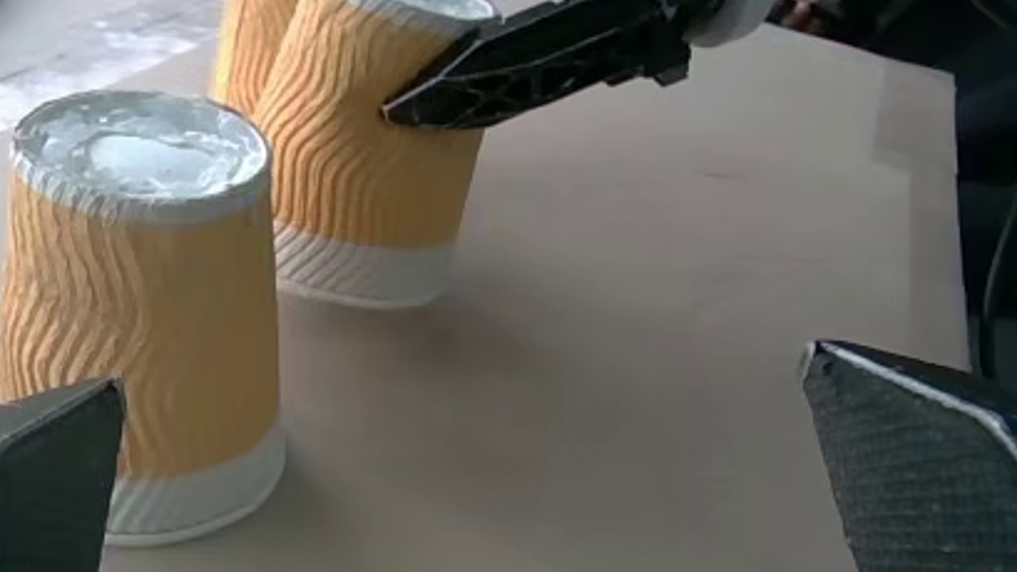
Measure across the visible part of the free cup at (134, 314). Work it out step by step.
Actual size ≈ 10.1 cm
Opposite edges: (123, 93), (146, 543)
Size in the image = √((146 - 123)² + (543 - 93)²) = 451 px
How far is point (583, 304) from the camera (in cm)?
33.4
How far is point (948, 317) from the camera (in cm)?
36.8
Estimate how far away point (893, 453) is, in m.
0.082
